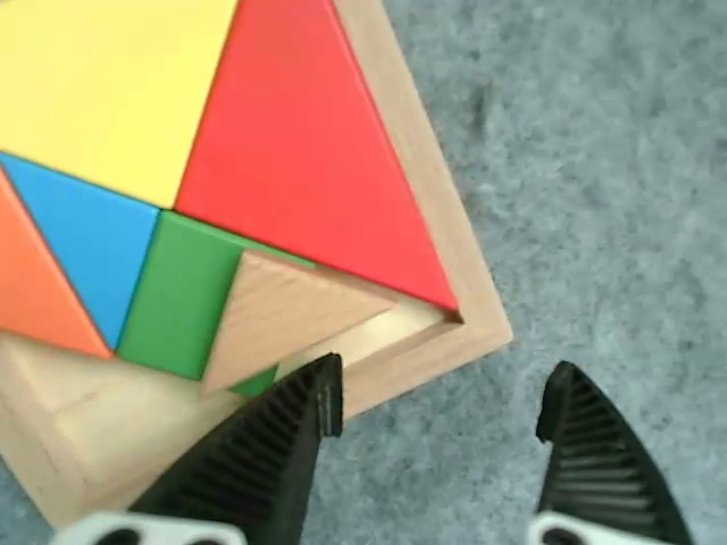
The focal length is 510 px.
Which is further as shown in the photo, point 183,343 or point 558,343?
point 558,343

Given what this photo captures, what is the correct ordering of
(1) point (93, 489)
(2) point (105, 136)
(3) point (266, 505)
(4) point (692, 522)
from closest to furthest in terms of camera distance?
1. (3) point (266, 505)
2. (2) point (105, 136)
3. (1) point (93, 489)
4. (4) point (692, 522)

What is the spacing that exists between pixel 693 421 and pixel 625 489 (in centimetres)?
8.2

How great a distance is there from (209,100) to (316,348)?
61 mm

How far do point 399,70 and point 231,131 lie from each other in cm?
3.8

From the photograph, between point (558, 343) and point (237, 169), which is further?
point (558, 343)

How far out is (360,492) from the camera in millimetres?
138

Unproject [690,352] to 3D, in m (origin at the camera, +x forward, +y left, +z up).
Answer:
(0.142, -0.086, -0.022)

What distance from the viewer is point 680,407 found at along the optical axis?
144 millimetres

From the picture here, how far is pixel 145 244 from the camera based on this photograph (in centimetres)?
11.0

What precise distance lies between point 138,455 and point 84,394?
20 millimetres

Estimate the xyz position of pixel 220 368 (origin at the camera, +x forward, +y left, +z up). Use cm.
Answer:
(11.5, 3.5, -2.1)

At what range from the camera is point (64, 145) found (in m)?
0.104

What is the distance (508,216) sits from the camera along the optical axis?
0.128 m

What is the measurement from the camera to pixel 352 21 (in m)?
0.108

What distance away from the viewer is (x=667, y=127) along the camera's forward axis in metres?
0.129

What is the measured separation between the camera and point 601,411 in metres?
0.100

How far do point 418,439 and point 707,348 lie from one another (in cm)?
8.4

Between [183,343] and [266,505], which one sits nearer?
[266,505]

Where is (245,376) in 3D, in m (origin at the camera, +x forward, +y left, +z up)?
(0.117, 0.030, -0.024)

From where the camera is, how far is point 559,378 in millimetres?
111

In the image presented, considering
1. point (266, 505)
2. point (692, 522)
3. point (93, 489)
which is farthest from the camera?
point (692, 522)
